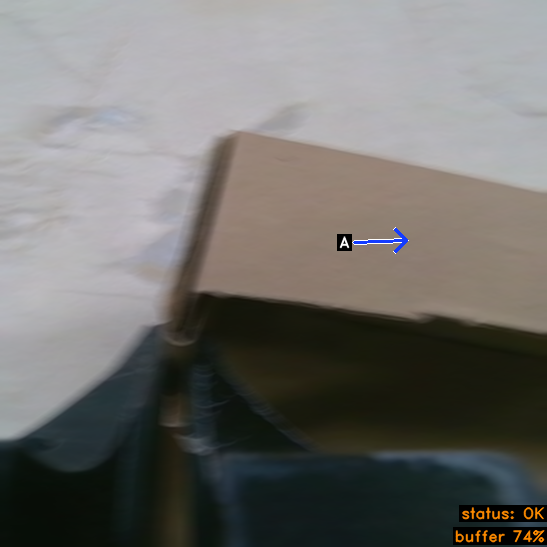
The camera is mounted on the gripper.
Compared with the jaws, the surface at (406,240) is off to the right.
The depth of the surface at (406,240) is 11 centimeters.
